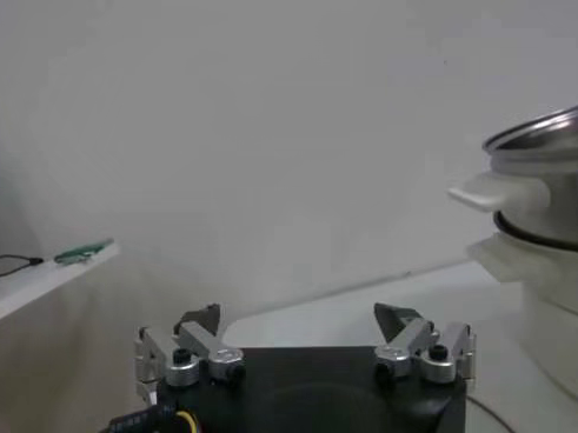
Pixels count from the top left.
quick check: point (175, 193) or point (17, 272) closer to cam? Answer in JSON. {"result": "point (17, 272)"}
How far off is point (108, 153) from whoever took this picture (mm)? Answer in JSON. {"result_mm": 712}
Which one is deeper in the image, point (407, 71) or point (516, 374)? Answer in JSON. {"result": "point (407, 71)"}
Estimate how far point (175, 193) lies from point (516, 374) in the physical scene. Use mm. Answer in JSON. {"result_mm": 577}
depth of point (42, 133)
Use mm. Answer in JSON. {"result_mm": 721}
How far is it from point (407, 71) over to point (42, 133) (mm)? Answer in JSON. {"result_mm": 670}
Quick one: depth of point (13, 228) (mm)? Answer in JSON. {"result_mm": 767}
